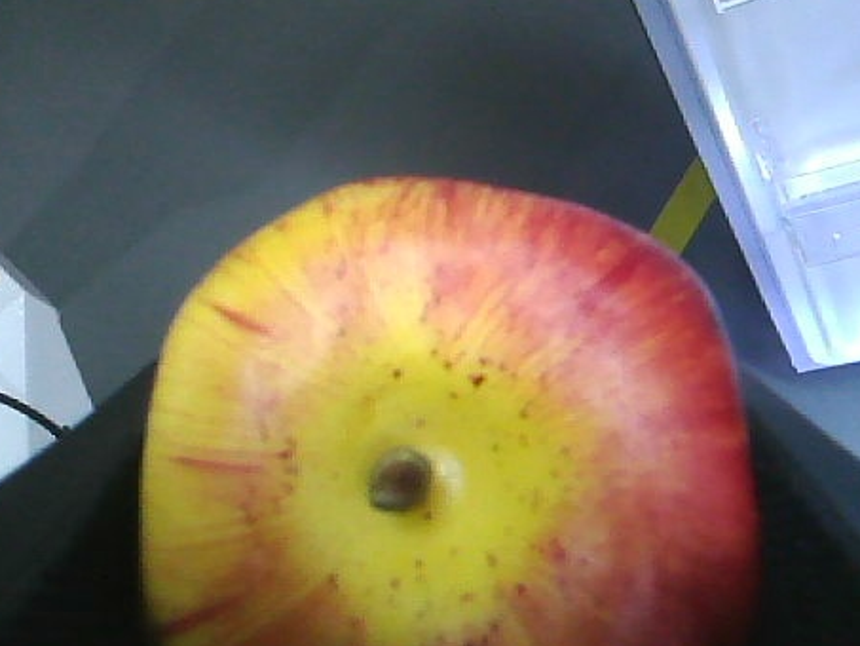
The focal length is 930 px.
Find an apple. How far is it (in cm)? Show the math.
Position in the image: (447, 439)
Edge pixels: (149, 424), (745, 424)
Apparent size = 745 - 149 = 596 px
Real size ≈ 5.9 cm
Depth = focal length * real size / apparent size = 930 * 5.9 / 596 = 9.2 cm
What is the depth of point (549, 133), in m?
1.407
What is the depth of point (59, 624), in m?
0.074
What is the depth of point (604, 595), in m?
0.084
